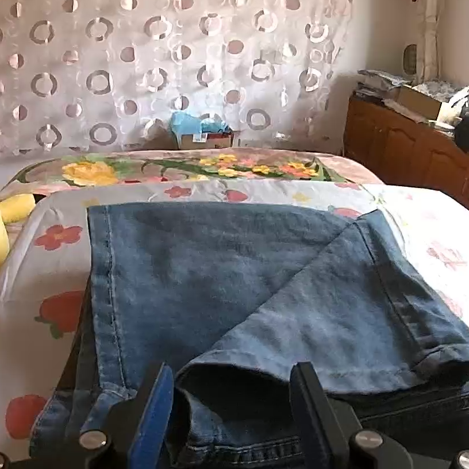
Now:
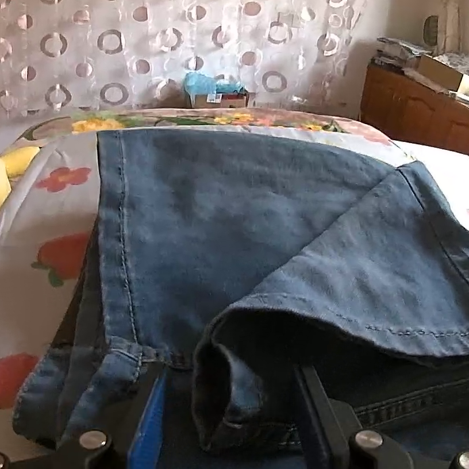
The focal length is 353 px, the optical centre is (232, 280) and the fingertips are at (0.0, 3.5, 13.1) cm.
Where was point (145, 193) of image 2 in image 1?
[129, 261]
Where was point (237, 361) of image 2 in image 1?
[195, 401]
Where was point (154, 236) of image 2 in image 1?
[137, 298]
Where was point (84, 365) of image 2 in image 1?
[84, 405]
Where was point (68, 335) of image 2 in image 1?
[70, 381]
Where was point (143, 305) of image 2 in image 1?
[130, 357]
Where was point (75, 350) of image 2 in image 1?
[76, 392]
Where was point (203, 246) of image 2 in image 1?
[177, 306]
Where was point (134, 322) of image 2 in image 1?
[123, 370]
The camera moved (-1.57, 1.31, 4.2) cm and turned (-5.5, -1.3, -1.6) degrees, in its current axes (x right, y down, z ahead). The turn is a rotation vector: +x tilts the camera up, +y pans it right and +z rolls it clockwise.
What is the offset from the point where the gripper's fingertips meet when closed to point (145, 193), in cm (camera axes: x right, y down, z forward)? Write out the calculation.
Match in image 1: (129, 261)
Lens distortion: too large to triangulate
Depth by eye ≈ 19.3 cm
Right of the camera ≈ -5.0 cm
Down from the camera ≈ -5.0 cm
From the fingertips = (right, down, depth) - fingertips = (-5.0, -5.0, 19.3) - (0.0, 3.5, 13.1) = (-5.0, -8.5, 6.2) cm
If I closed now, would that point be between the fingertips? no
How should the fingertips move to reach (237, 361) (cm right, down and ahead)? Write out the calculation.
Match in image 1: (195, 401)
Lens distortion: small
Corrected for the turn = (195, 401) rotated by (5.5, 1.3, 1.6) degrees = (201, 363)
Parallax in x = 201 - 237 = -36 px
Pixels from centre = 201 - 232 = -31 px
Depth = (focal length × move right - pixels from centre × move ahead) / parallax = (353 × (-1.57) - (-31) × 4.2) / (-36) = (-554.21 - (-130.2)) / (-36) = -424.01 / (-36) = 11.8 cm
Right of the camera = (x - centre x) × depth / focal length = (237 - 232) × 11.8 / 353 = 0.2 cm
Down from the camera = (y - centre y) × depth / focal length = (361 - 280) × 11.8 / 353 = 2.7 cm
From the fingertips = (right, down, depth) - fingertips = (0.2, 2.7, 11.8) - (0.0, 3.5, 13.1) = (0.2, -0.8, -1.3) cm
If I closed now, would that point be between the fingertips? maybe
